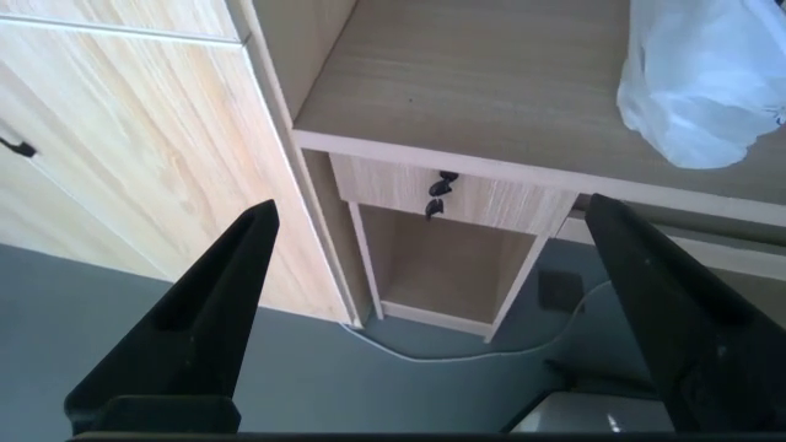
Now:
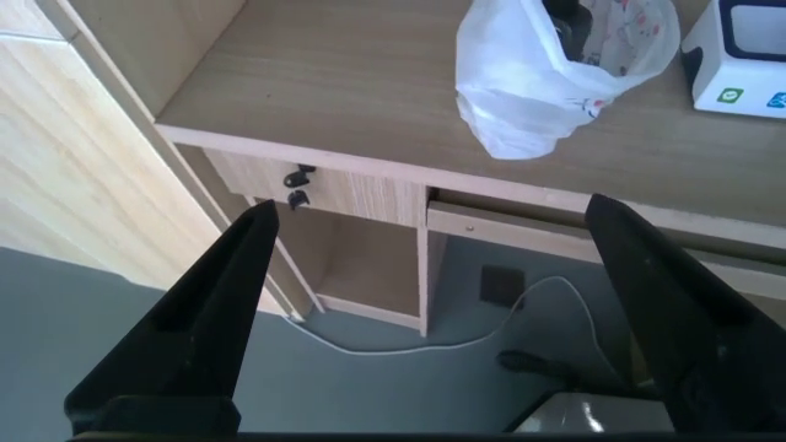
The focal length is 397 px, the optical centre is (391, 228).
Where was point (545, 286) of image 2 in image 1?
[605, 290]
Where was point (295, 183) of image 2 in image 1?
[438, 192]
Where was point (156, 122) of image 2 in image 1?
[294, 127]
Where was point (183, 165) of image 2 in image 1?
[303, 171]
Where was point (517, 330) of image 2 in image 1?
[580, 335]
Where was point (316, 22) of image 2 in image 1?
[437, 24]
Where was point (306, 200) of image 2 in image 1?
[441, 209]
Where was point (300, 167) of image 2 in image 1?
[441, 174]
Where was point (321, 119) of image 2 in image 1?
[473, 125]
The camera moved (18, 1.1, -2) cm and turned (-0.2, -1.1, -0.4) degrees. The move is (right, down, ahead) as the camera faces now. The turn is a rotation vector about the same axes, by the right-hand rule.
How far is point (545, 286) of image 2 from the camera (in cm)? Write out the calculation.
Match in image 1: (605, 290)
Lens distortion: small
Corrected for the turn = (605, 290) rotated by (0.2, 1.1, 0.4) degrees = (614, 291)
Disparity in x = 614 - 545 = 69 px
Pixels from centre = 614 - 391 = 223 px
Depth = (focal length × move right - pixels from centre × move ahead) / disparity = (397 × 18 - 223 × (-2)) / 69 = (7146 - (-446)) / 69 = 7592 / 69 = 110.0 cm
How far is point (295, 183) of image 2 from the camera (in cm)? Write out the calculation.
Match in image 1: (438, 192)
Lens distortion: small
Corrected for the turn = (438, 192) rotated by (0.2, 1.1, 0.4) degrees = (446, 191)
Disparity in x = 446 - 295 = 151 px
Pixels from centre = 446 - 391 = 55 px
Depth = (focal length × move right - pixels from centre × move ahead) / disparity = (397 × 18 - 55 × (-2)) / 151 = (7146 - (-110)) / 151 = 7256 / 151 = 48.1 cm
